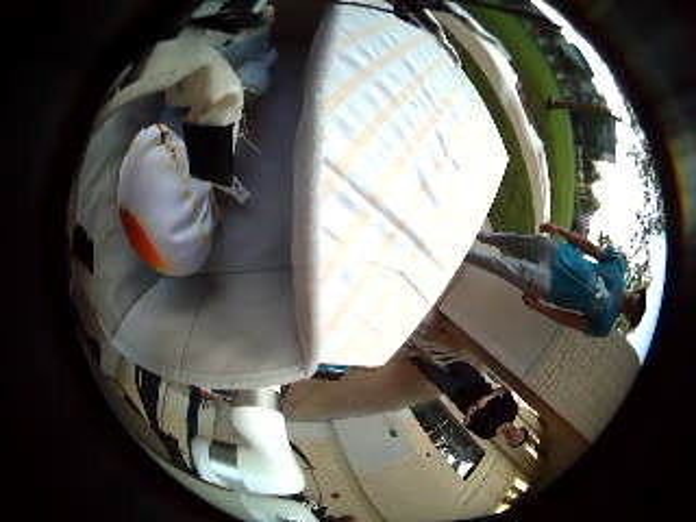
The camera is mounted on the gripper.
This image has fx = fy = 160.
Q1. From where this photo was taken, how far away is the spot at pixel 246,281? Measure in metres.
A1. 0.162

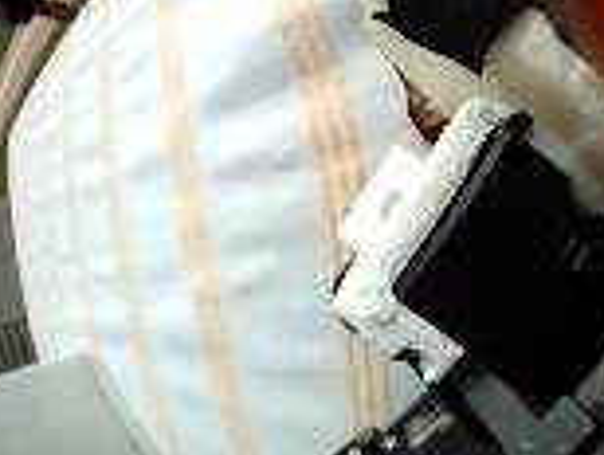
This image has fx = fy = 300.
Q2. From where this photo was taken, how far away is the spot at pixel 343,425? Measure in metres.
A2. 0.097

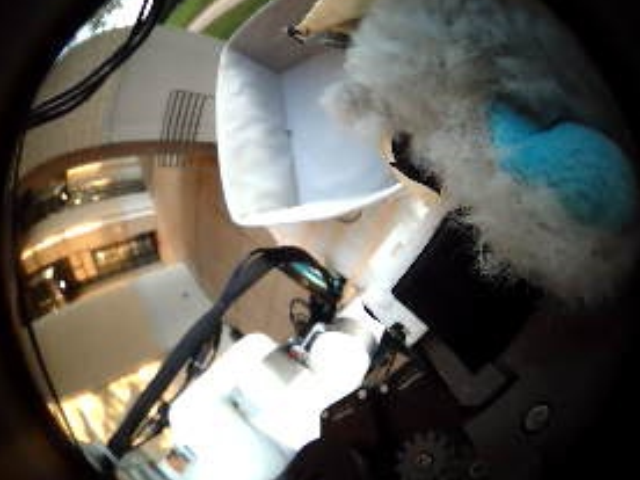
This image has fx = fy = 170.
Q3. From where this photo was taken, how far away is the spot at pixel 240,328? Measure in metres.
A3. 2.644

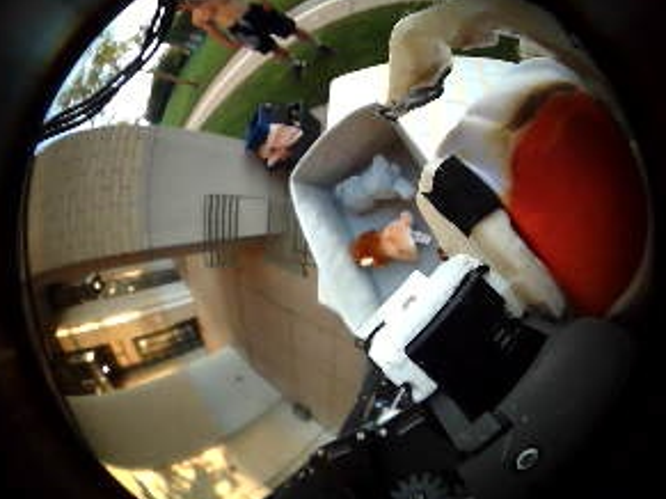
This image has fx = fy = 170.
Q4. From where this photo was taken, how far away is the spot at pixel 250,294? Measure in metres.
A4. 2.427

